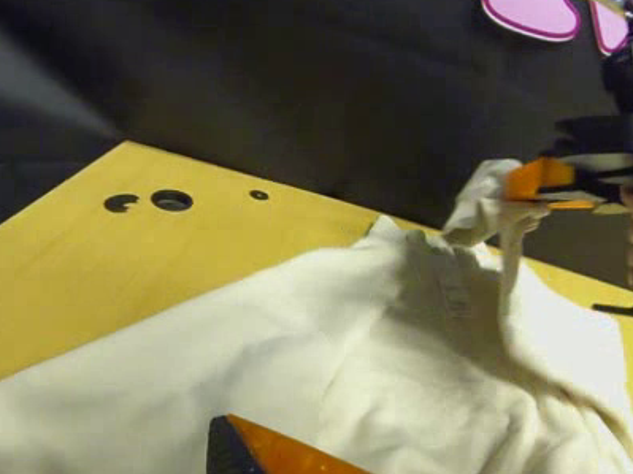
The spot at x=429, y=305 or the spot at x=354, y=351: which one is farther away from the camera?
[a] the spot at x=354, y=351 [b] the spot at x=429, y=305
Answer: b
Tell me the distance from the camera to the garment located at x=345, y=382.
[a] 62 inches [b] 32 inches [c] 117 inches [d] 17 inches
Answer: d
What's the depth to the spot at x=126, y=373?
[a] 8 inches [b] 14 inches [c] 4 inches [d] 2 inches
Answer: b
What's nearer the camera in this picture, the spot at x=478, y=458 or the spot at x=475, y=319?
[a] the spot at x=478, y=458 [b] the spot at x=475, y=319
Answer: a
